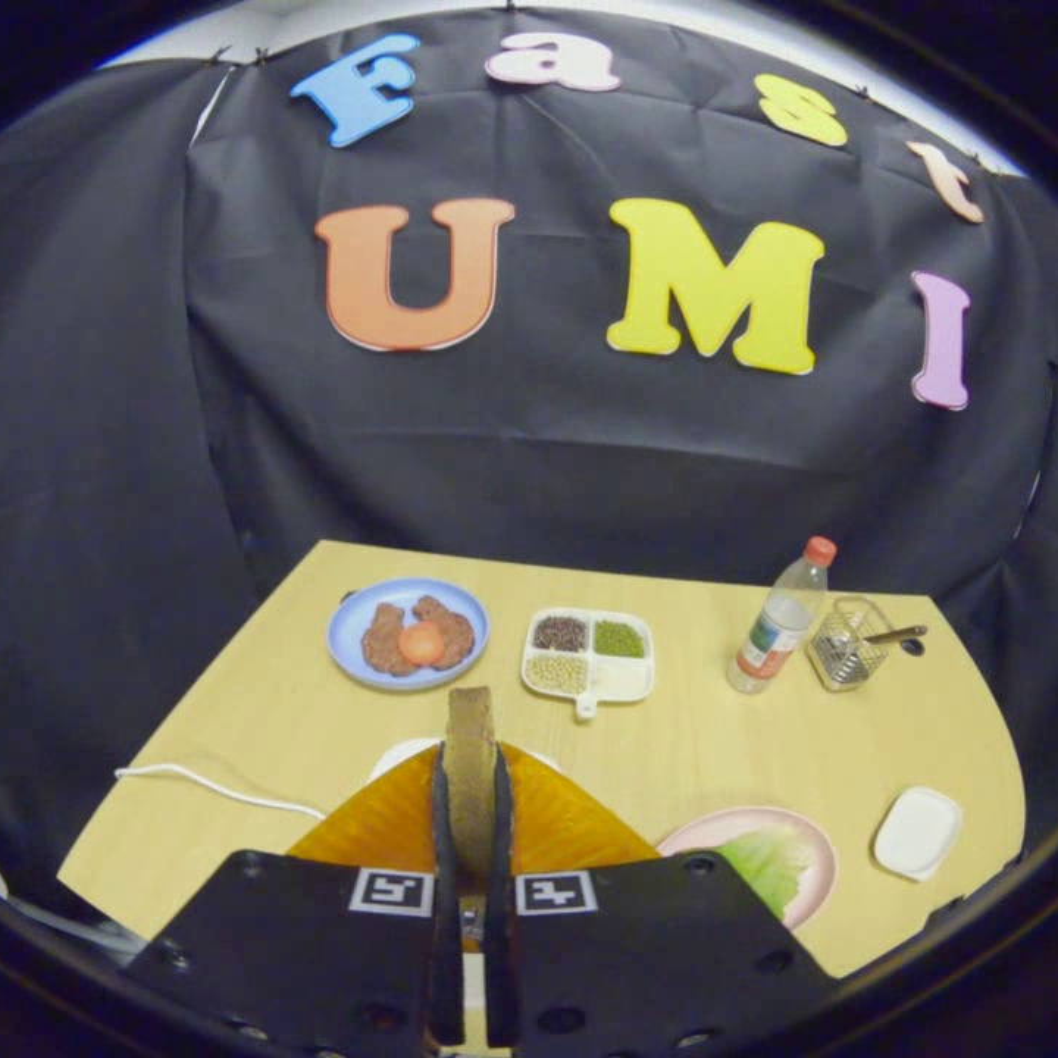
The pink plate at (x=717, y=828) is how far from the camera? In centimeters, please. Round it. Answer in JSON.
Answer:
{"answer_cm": 32}
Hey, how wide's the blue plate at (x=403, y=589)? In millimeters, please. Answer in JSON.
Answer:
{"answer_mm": 208}
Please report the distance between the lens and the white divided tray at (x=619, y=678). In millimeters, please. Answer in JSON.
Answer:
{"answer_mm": 526}
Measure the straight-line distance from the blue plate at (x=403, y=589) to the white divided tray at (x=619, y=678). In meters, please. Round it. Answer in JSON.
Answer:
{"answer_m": 0.32}
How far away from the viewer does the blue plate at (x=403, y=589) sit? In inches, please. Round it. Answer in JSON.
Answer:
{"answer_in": 26}
